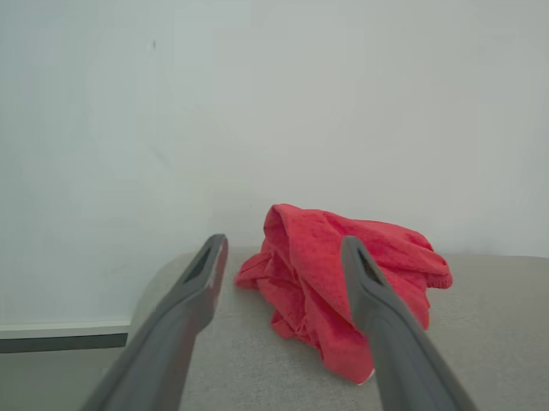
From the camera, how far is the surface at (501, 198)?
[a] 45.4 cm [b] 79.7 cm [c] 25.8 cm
b
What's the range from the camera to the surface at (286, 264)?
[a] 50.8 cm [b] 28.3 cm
b
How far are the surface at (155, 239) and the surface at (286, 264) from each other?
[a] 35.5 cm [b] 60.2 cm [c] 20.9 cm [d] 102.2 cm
a
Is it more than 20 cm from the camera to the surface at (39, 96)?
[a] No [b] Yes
b
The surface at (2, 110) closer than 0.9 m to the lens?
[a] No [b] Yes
b
